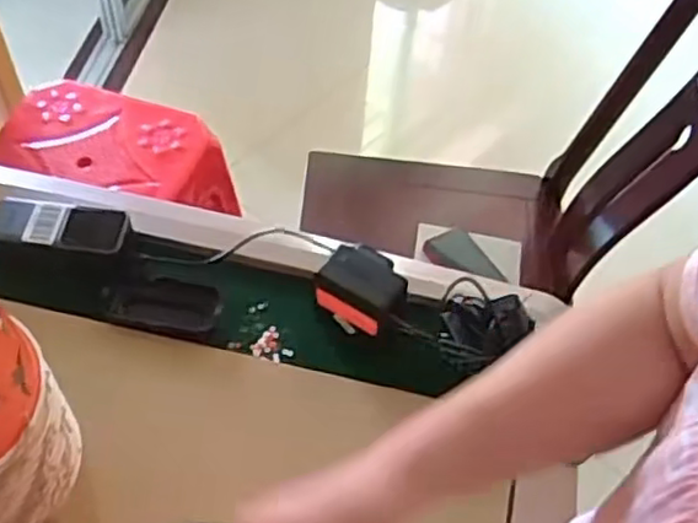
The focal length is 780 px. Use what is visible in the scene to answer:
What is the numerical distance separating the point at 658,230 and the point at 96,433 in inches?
28.52

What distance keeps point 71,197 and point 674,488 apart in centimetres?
66.5

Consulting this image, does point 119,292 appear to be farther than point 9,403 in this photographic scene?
Yes

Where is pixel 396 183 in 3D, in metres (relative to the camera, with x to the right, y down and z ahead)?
(0.077, -0.126, 1.328)

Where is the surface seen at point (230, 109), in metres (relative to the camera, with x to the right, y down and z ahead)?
(-0.371, -0.463, 2.471)

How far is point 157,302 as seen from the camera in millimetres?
780

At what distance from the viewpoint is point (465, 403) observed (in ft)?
1.314

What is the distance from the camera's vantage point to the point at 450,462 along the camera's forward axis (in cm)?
38.5

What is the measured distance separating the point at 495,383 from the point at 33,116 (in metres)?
0.938

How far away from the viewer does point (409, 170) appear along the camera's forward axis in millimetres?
1338

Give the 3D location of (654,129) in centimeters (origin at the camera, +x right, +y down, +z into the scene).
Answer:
(40.1, -17.0, 106.7)

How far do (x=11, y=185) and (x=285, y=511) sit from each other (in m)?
0.605

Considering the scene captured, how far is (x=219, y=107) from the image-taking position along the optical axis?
2461 millimetres

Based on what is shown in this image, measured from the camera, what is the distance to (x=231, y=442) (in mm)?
683

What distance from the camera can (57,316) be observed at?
2.351 feet

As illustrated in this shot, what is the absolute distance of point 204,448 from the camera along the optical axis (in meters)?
0.679

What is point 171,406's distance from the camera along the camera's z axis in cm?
68.0

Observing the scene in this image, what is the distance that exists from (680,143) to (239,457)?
67.1cm

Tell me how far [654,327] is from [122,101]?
0.891 m
